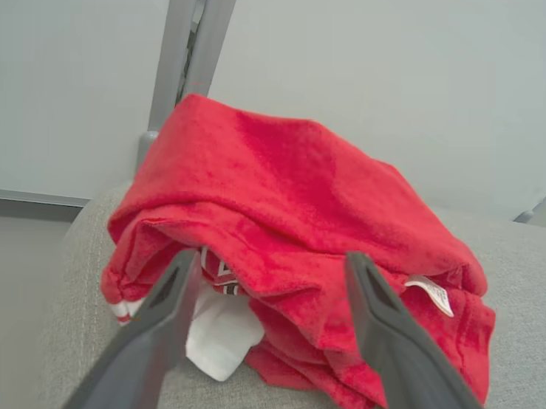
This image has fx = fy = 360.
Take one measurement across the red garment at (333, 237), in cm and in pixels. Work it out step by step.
Real size: about 13.6 cm
Endpoints: (262, 377), (373, 160)
Apparent size = sqrt((373 - 262)^2 + (377 - 160)^2) = 244 px
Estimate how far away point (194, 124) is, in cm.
17.4
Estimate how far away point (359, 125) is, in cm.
66.2
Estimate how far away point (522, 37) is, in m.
0.60
